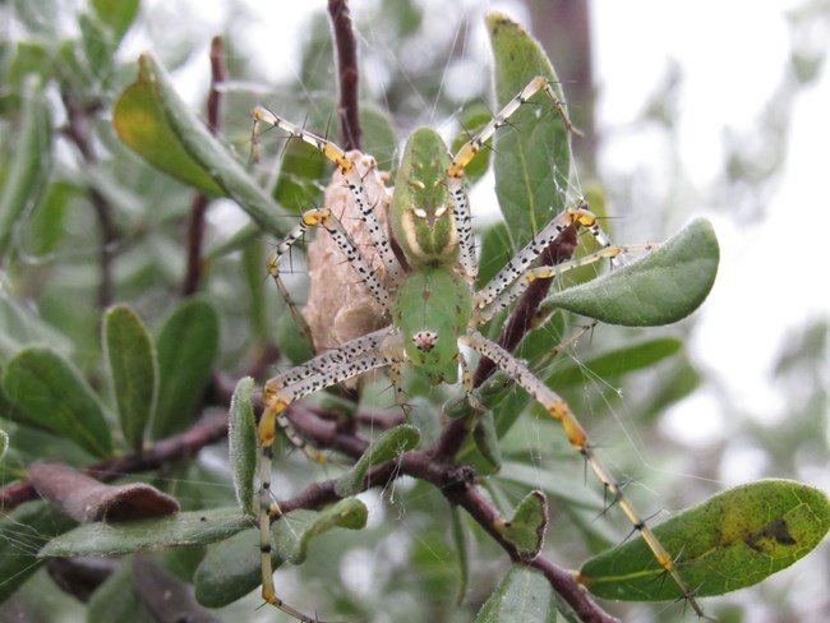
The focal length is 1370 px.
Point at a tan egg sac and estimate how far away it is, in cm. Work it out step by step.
Position in the image: (336, 276)
Endpoints: (333, 345), (362, 153)
Size in the image = sqrt((362 - 333)^2 + (345 - 153)^2) = 194 px
True size ≈ 1.6 cm
Distance = focal length * true size / size in the image = 1370 * 1.6 / 194 = 11.3 cm
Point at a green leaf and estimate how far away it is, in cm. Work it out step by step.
Position in the image: (528, 134)
Endpoints: (515, 22), (535, 231)
Size in the image = sqrt((535 - 515)^2 + (231 - 22)^2) = 210 px
True size ≈ 1.6 cm
Distance = focal length * true size / size in the image = 1370 * 1.6 / 210 = 10.4 cm
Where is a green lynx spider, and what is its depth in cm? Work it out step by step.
Position in the image: (429, 303)
Endpoints: (310, 621), (410, 138)
Size in the image = sqrt((410 - 310)^2 + (621 - 138)^2) = 493 px
True size ≈ 3.9 cm
Distance = focal length * true size / size in the image = 1370 * 3.9 / 493 = 10.8 cm
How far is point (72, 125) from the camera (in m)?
0.144
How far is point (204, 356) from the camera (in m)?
0.123
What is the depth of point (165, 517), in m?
0.095
